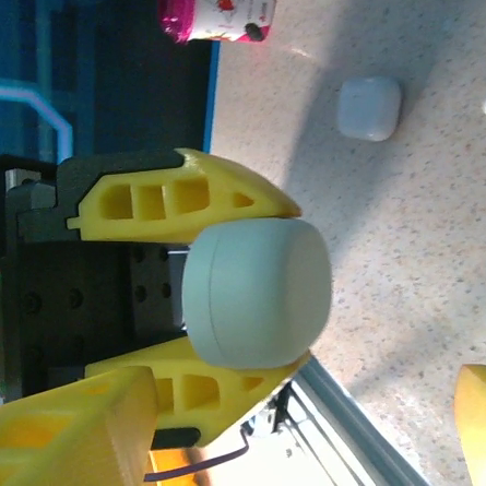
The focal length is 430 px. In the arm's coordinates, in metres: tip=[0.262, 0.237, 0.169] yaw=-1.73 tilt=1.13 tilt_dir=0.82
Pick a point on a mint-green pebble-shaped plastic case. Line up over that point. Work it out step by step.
Mint-green pebble-shaped plastic case: at (258, 289)
Spot straight below the gripper: right of the picture
Error right in the picture: about -0.015 m
Error up in the picture: about 0.021 m
Picture right, in the arm's axes = (cos(yaw), sin(yaw)) = (cos(-1.73), sin(-1.73)) = (-0.159, -0.987)
Picture up, in the arm's axes = (-sin(yaw), cos(yaw)) = (0.987, -0.159)
Move = error right * picture right + error up * picture up = -0.015 * (-0.159, -0.987) + 0.021 * (0.987, -0.159) = (0.023, 0.011) m
Goal = tip + move = (0.262, 0.237) + (0.023, 0.011) = (0.285, 0.248) m
Distance to move = sqrt(0.023^2 + 0.011^2) = 0.025 m
Lined up to begin with (within 0.02 m)? 0.025 >= 0.02, so no
